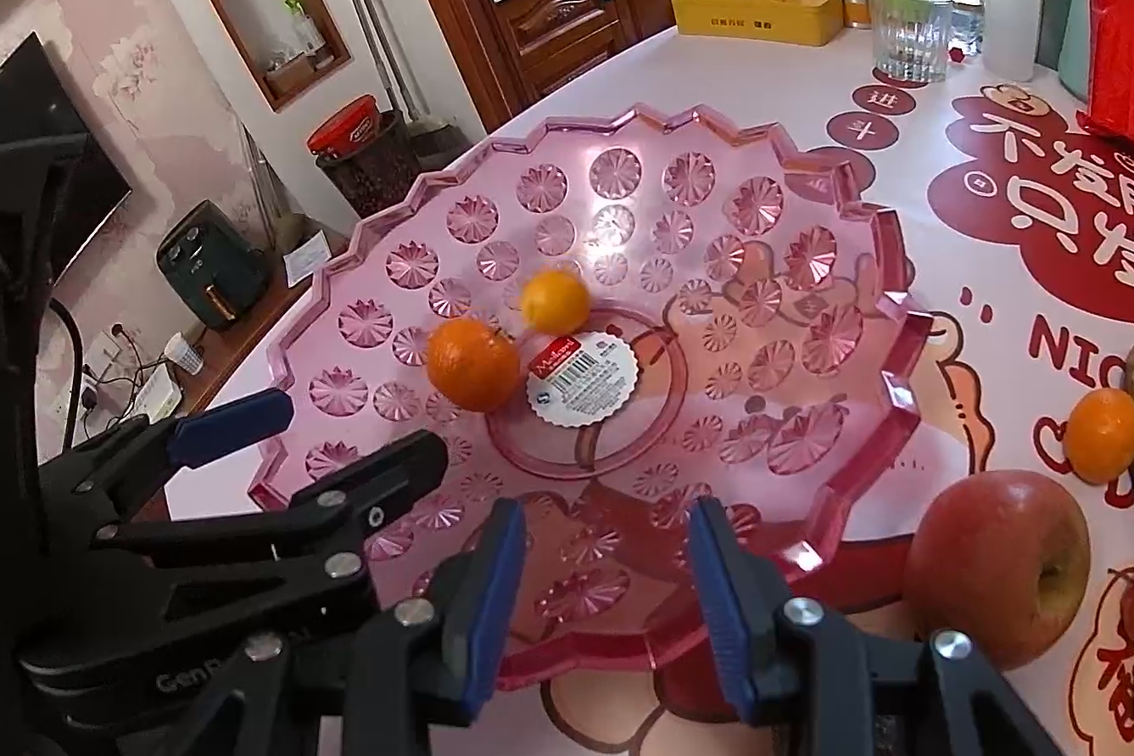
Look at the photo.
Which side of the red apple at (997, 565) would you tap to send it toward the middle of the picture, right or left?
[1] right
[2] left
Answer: [1]
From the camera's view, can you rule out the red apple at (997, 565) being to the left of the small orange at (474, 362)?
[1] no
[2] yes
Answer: [2]
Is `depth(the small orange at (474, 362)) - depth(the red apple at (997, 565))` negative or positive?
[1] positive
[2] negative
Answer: [1]
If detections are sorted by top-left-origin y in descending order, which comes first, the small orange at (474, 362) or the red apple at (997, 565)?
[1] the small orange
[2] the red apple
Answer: [2]
